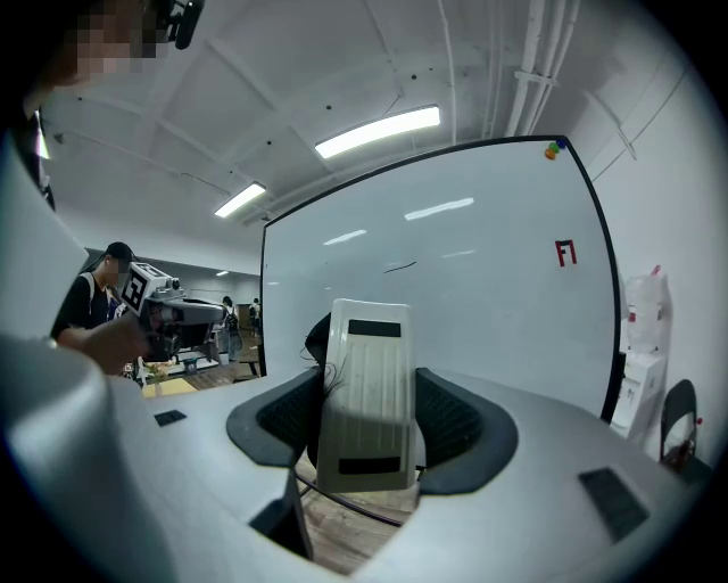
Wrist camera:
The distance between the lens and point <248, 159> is 218.3cm.
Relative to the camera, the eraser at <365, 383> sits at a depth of 8.7cm.
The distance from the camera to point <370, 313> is 10.0cm.
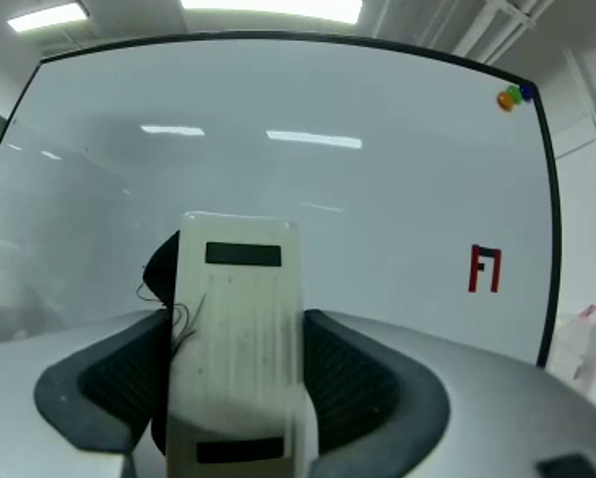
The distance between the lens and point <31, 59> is 176.6cm.
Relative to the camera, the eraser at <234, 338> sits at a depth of 8.8cm.
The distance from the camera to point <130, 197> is 30.5cm.
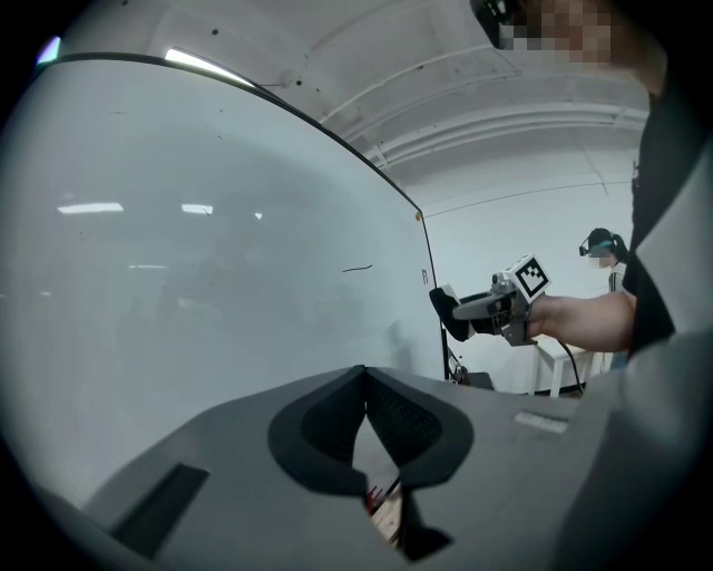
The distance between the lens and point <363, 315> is 30.3cm.
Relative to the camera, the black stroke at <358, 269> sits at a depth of 31.3cm.
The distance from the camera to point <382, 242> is 40.6cm.
